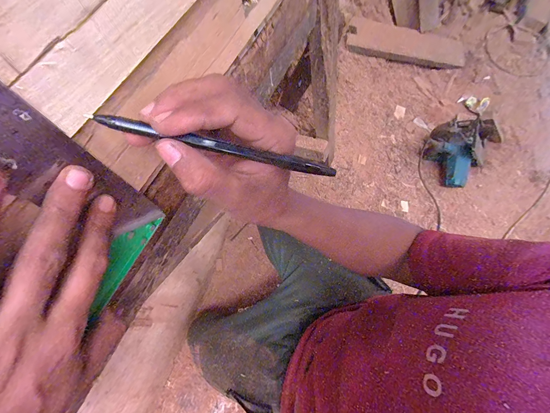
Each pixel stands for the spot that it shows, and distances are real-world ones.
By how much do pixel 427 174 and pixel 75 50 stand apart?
3.761 feet

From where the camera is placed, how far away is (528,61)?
1305mm

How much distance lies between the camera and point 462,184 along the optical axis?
0.98 m

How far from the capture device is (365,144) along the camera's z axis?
1.05m

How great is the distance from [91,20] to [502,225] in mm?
1251

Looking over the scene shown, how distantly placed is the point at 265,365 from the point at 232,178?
0.53m

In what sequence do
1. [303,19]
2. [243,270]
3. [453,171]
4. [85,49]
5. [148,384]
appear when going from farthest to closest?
1. [453,171]
2. [243,270]
3. [148,384]
4. [303,19]
5. [85,49]

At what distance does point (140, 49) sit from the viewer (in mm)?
164

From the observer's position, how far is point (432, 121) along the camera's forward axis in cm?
113.0

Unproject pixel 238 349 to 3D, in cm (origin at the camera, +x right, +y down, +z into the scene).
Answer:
(-8.5, 33.3, 58.5)

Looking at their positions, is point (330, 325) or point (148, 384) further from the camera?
point (148, 384)

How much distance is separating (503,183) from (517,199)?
7.9 cm

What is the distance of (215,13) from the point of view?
0.709ft

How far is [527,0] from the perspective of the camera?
1.28m

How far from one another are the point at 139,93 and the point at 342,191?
0.88 meters

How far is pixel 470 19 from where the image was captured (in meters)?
1.26

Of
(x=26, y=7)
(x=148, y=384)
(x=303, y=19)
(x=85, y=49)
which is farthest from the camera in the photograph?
(x=148, y=384)

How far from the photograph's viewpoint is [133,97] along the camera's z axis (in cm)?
17.4

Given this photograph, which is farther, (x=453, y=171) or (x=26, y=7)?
(x=453, y=171)

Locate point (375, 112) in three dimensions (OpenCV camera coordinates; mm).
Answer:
(453, -424, 1133)

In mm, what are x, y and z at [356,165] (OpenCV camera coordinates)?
(327, -166, 1009)

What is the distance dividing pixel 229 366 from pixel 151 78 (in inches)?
23.49

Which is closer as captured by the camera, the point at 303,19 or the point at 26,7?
the point at 26,7
